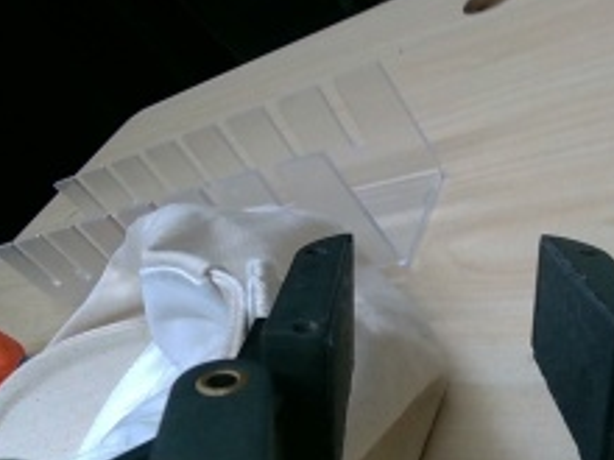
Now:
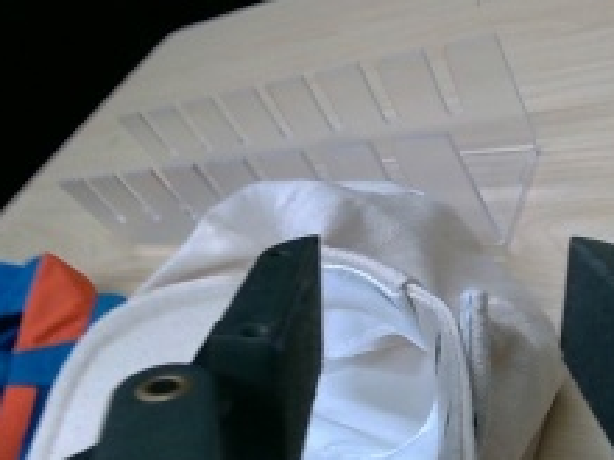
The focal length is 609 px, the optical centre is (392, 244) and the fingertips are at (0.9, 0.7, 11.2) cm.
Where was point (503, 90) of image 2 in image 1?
[398, 117]
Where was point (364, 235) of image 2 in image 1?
[207, 244]
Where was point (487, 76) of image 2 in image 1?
[381, 105]
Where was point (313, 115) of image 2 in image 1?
[231, 160]
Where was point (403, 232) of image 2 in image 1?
[252, 239]
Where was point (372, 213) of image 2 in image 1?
[222, 224]
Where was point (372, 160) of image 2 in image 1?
[262, 188]
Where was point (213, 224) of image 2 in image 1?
[118, 269]
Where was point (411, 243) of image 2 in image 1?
[259, 249]
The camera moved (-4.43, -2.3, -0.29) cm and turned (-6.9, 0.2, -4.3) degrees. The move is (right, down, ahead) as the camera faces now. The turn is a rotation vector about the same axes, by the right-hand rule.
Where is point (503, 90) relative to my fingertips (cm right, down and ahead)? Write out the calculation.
Match in image 1: (398, 117)
Lens distortion: small
With the camera's turn undone = (398, 117) rotated by (6.9, -0.2, 4.3) degrees = (409, 39)
Parallax in x = 409 − 503 = -94 px
Pixels from centre = 409 − 392 = 17 px
Depth = (focal length × move right − pixels from centre × move ahead) / parallax = (609 × (-4.43) − 17 × (-0.29)) / (-94) = (-2697.87 − (-4.93)) / (-94) = -2692.94 / (-94) = 28.6 cm
Right of the camera = (x − centre x) × depth / focal length = (503 − 392) × 28.6 / 609 = 5.2 cm
Down from the camera = (y − centre y) × depth / focal length = (90 − 244) × 28.6 / 609 = -7.2 cm
From the fingertips = (right, down, depth) − fingertips = (5.2, -7.2, 28.6) − (0.9, 0.7, 11.2) = (4.3, -7.9, 17.4) cm
Would closing now pinch that exact spot? no
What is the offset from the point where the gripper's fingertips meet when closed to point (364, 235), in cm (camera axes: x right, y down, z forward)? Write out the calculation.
Match in image 1: (207, 244)
Lens distortion: small
With the camera's turn undone = (207, 244) rotated by (6.9, -0.2, 4.3) degrees = (206, 156)
Parallax in x = 206 − 364 = -158 px
Pixels from centre = 206 − 392 = -186 px
Depth = (focal length × move right − pixels from centre × move ahead) / parallax = (609 × (-4.43) − (-186) × (-0.29)) / (-158) = (-2697.87 − 53.94) / (-158) = -2751.81 / (-158) = 17.4 cm
Right of the camera = (x − centre x) × depth / focal length = (364 − 392) × 17.4 / 609 = -0.8 cm
Down from the camera = (y − centre y) × depth / focal length = (235 − 244) × 17.4 / 609 = -0.3 cm
From the fingertips = (right, down, depth) − fingertips = (-0.8, -0.3, 17.4) − (0.9, 0.7, 11.2) = (-1.7, -1.0, 6.2) cm
Would closing now pinch that exact spot? no
